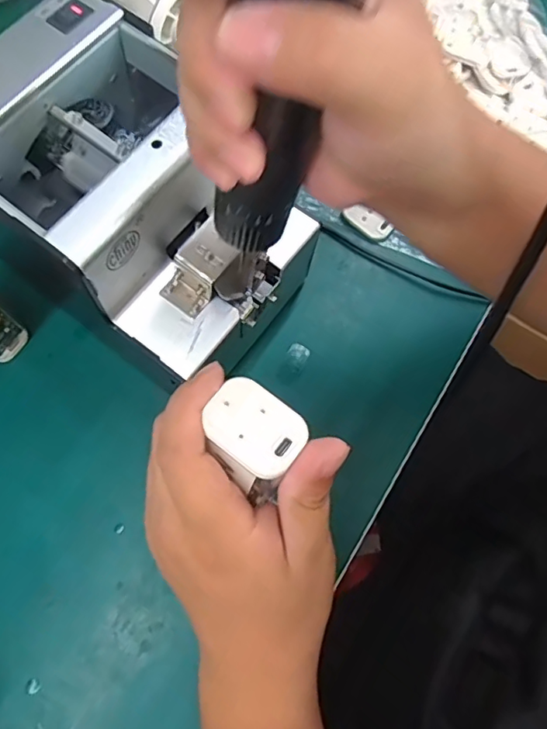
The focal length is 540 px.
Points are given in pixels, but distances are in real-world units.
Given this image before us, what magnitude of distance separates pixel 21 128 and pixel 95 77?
0.164ft

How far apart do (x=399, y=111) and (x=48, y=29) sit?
0.693 feet

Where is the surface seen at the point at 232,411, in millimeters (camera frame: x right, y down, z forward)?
(-16, 18, 215)

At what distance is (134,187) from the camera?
0.800 ft

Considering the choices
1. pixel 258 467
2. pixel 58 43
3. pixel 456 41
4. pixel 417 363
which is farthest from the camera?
pixel 456 41

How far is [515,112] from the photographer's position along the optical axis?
424mm

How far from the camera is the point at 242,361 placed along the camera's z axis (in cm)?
38.2

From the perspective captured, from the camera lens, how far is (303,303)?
0.389m

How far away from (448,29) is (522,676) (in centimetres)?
44.0

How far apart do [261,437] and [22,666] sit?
22.3 cm

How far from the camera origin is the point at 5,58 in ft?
0.852

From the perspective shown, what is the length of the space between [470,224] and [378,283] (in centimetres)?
15.6

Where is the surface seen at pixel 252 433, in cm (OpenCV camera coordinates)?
(-0.8, 2.6, 21.2)

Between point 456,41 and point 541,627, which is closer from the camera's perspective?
point 541,627

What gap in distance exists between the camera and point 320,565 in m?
0.222

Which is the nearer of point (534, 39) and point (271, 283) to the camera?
point (271, 283)

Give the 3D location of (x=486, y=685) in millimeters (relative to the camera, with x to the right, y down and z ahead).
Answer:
(105, 159, 289)

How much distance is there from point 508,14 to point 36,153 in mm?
397

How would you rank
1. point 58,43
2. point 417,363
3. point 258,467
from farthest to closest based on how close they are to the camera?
point 417,363 > point 58,43 > point 258,467

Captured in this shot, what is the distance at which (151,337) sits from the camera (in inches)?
11.45

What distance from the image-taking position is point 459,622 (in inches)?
13.34

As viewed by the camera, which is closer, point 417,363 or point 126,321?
point 126,321

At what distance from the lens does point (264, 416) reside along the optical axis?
216 millimetres
